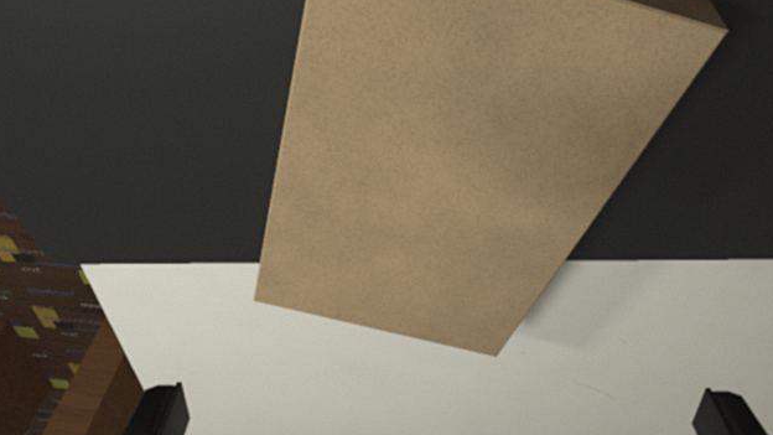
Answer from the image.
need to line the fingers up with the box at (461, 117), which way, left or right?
right
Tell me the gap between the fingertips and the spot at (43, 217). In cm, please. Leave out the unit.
25.3
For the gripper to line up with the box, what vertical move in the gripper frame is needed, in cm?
0.9 up
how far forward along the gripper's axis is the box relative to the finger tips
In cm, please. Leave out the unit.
10.1
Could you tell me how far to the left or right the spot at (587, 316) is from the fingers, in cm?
8.6 right
